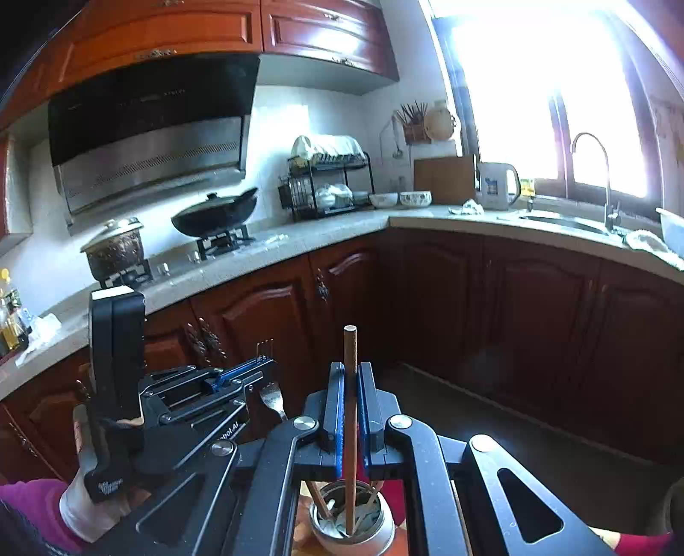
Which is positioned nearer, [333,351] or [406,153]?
[333,351]

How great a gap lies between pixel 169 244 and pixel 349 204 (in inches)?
35.39

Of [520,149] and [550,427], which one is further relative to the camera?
[520,149]

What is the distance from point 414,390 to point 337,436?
1186 millimetres

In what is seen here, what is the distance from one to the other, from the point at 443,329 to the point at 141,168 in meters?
1.408

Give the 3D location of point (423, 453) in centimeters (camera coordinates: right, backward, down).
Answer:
(2.3, -6.5, 4.3)

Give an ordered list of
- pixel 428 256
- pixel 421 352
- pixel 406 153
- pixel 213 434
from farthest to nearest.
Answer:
pixel 406 153 → pixel 421 352 → pixel 428 256 → pixel 213 434

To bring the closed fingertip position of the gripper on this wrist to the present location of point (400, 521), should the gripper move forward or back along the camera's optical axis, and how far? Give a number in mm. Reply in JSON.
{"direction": "forward", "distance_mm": 149}

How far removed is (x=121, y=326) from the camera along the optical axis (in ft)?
0.267

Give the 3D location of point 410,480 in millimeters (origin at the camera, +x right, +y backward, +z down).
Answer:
(19, -63, 51)

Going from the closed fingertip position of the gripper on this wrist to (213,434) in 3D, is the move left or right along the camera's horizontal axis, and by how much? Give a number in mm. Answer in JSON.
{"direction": "left", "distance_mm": 74}

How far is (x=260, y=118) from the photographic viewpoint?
105.7cm

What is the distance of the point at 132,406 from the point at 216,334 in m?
0.649

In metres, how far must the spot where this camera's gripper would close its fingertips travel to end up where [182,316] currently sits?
0.637

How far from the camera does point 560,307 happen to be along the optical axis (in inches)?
24.15

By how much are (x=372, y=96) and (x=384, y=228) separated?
112.1 cm

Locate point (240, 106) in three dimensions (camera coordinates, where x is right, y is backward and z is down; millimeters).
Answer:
(-426, -796, -810)

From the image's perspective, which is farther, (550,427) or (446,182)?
(446,182)

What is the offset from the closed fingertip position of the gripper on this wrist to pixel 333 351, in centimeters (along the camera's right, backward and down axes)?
(-4.4, -88.2, 14.7)

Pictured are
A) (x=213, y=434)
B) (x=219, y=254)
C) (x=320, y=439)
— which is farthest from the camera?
(x=219, y=254)

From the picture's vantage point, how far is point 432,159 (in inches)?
49.95

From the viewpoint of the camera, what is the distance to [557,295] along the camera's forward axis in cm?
61.0

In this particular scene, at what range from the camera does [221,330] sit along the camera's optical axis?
68.8cm

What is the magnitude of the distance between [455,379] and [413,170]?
1.174 meters

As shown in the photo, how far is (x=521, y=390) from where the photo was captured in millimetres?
816

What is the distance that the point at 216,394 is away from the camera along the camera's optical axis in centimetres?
16.0

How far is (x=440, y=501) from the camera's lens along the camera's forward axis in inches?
1.85
